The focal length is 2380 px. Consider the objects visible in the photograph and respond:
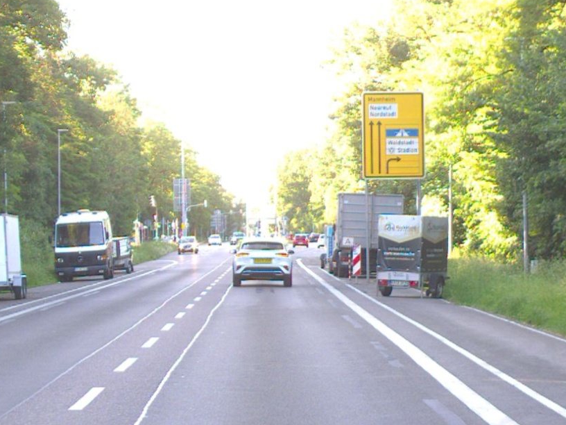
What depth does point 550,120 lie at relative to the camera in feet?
244

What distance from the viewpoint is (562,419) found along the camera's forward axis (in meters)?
20.4

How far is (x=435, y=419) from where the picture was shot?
66.3ft

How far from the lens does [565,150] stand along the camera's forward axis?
74.4 metres

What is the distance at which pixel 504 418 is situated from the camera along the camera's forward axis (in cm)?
2054
